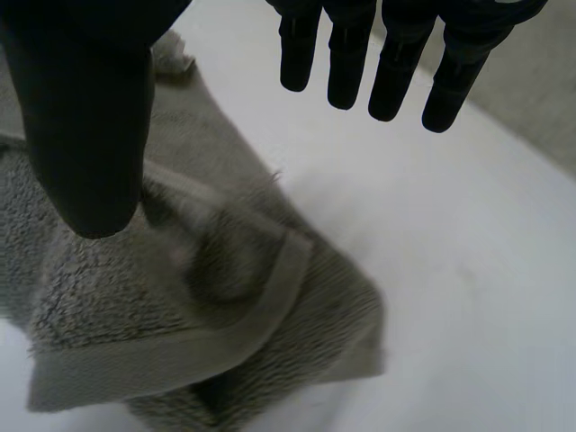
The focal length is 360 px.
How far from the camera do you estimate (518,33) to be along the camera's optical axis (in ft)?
1.707

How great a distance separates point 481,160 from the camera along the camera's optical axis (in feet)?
1.589

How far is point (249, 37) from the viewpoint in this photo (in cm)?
46.3

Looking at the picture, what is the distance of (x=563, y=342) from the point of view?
0.312 metres

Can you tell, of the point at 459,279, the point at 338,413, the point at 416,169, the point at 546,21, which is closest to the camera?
the point at 338,413

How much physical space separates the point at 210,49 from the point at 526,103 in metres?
0.491

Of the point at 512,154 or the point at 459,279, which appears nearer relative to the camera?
the point at 459,279

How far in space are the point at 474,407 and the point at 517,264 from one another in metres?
0.180

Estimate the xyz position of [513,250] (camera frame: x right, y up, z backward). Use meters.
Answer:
(0.241, -0.040, -0.370)

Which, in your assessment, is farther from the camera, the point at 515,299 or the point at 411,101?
the point at 411,101

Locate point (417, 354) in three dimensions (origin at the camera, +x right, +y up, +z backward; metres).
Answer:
(0.093, -0.100, -0.249)

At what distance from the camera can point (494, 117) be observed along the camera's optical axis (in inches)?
23.25

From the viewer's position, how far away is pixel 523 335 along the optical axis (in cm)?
29.9

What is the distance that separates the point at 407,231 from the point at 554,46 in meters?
0.410

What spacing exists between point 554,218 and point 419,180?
210mm

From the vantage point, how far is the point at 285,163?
0.344 metres

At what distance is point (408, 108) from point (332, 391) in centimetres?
41.6

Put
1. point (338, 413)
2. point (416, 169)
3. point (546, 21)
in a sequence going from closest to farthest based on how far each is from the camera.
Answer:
point (338, 413) < point (416, 169) < point (546, 21)

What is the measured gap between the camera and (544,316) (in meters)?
0.324

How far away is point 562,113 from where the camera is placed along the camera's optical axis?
1.757ft

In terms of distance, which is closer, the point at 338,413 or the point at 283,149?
the point at 338,413

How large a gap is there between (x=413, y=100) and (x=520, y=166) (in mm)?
186

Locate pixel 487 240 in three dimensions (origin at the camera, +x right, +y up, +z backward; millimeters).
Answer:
(211, -29, -367)
